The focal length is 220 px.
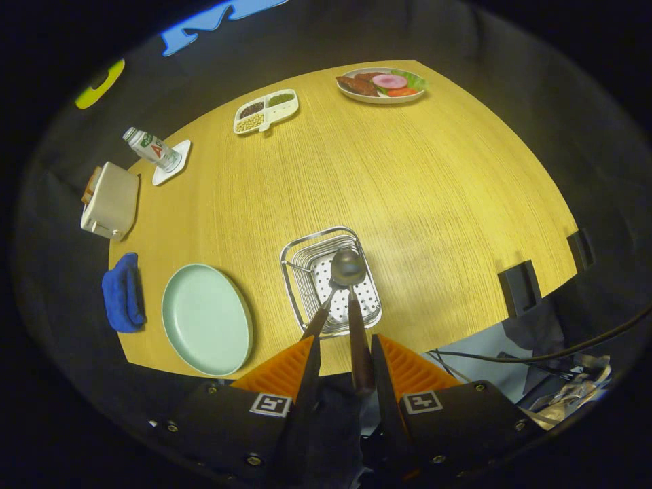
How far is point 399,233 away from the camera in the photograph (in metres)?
0.278

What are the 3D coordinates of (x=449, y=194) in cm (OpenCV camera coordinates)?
(17.7, -8.5, 27.3)

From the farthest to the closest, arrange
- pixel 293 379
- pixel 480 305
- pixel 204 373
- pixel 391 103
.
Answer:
pixel 391 103 → pixel 204 373 → pixel 480 305 → pixel 293 379

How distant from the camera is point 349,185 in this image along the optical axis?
0.316m

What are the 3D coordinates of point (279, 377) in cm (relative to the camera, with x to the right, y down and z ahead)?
(-2.5, 7.5, 8.7)

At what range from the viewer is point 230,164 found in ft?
1.301

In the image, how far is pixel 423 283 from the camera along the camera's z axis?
253mm

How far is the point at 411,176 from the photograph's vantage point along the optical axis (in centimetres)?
29.6

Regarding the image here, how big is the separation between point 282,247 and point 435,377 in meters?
0.273

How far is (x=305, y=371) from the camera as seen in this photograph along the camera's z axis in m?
0.094

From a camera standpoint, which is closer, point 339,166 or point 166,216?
point 339,166

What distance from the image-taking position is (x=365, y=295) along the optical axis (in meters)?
0.263

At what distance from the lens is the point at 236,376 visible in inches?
10.63

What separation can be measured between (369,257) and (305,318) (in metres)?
0.125

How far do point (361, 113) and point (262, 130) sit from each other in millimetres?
206

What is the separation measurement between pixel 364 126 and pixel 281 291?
35.4 cm

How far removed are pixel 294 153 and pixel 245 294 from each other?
28.4 cm

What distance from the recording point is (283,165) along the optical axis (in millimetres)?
358

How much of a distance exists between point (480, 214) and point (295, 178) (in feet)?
0.961

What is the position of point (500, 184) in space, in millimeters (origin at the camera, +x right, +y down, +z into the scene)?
(275, -114, 253)

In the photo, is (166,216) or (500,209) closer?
(500,209)

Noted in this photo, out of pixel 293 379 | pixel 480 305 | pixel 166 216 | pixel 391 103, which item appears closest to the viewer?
pixel 293 379

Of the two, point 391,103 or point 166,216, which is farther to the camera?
point 166,216
